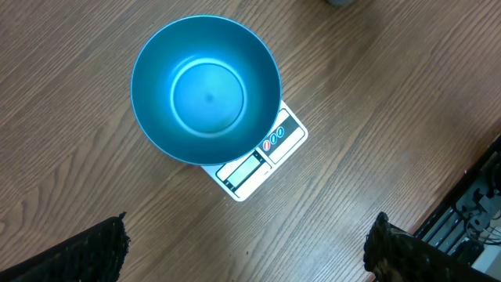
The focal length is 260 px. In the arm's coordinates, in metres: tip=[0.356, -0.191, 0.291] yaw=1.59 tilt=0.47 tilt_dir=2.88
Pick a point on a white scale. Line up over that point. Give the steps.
White scale: at (239, 175)
Where the gripper would land: (223, 164)
Gap right in the image: about 0.023 m
Gap up in the image: about -0.017 m
Image right, in the arm's axes = (cos(yaw), sin(yaw)) = (cos(1.59), sin(1.59)) = (-0.019, 1.000)
Image up, in the arm's axes = (-sin(yaw), cos(yaw)) = (-1.000, -0.019)
Move = gap right * image right + gap up * image up = 0.023 * (-0.019, 1.000) + (-0.017) * (-1.000, -0.019) = (0.017, 0.023) m
Target = tip + move = (0.356, -0.191) + (0.017, 0.023) = (0.373, -0.168) m
Length of the move = sqrt(0.017^2 + 0.023^2) = 0.029 m
Lined up already (within 0.02 m)? 0.029 >= 0.02, so no
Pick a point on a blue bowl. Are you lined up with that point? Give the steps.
Blue bowl: at (206, 83)
Where the gripper would land: (223, 164)
Gap right in the image: about -0.026 m
Gap up in the image: about 0.111 m
Image right, in the arm's axes = (cos(yaw), sin(yaw)) = (cos(1.59), sin(1.59)) = (-0.019, 1.000)
Image up, in the arm's axes = (-sin(yaw), cos(yaw)) = (-1.000, -0.019)
Move = gap right * image right + gap up * image up = -0.026 * (-0.019, 1.000) + 0.111 * (-1.000, -0.019) = (-0.111, -0.028) m
Target = tip + move = (0.356, -0.191) + (-0.111, -0.028) = (0.245, -0.219) m
Length of the move = sqrt((-0.111)^2 + (-0.028)^2) = 0.114 m
Lined up (within 0.02 m)? 0.114 >= 0.02, so no
